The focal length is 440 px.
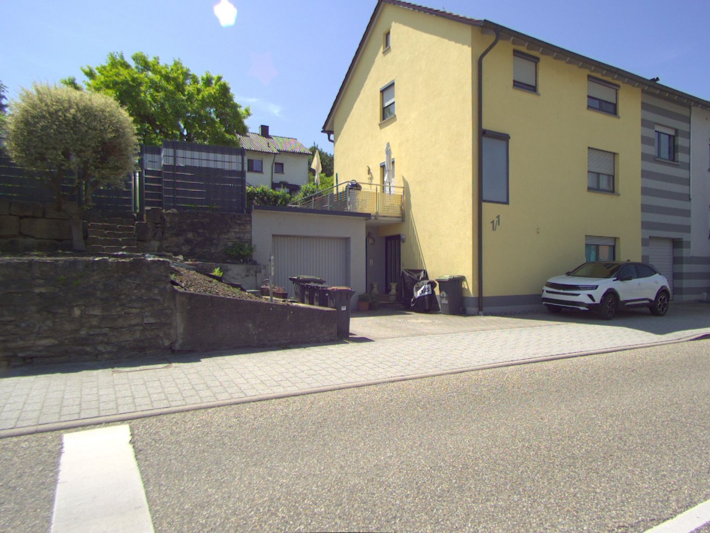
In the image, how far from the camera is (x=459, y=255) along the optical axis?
1265 centimetres

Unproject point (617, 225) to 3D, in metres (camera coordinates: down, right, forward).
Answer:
(-1.41, 9.44, 15.89)

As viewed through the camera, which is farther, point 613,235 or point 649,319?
point 613,235

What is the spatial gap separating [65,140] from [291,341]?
512 cm

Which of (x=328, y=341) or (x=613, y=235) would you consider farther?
(x=613, y=235)

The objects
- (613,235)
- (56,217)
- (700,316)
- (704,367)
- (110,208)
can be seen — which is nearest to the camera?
(704,367)

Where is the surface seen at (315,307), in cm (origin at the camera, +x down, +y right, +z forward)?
(69, -70, 772)

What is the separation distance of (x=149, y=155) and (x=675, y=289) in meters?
19.8

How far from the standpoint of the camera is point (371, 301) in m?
13.6

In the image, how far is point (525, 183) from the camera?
13495mm

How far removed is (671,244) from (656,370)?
47.1 ft

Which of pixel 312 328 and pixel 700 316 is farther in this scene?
pixel 700 316

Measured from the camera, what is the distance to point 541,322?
34.5 ft

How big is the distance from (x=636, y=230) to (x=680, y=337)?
8642mm

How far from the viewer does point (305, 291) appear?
30.1 ft

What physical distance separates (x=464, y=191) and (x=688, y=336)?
20.0ft

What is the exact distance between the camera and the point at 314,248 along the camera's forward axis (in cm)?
1293

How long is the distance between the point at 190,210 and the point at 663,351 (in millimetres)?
10579

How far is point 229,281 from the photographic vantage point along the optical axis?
9443 mm

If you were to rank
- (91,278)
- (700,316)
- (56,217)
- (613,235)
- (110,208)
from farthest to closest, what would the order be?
(613,235) > (700,316) > (110,208) > (56,217) > (91,278)

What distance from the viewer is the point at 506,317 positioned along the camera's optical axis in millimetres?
11225

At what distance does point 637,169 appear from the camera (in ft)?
54.3

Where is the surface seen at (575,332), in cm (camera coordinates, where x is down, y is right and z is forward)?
(134, 469, 935)
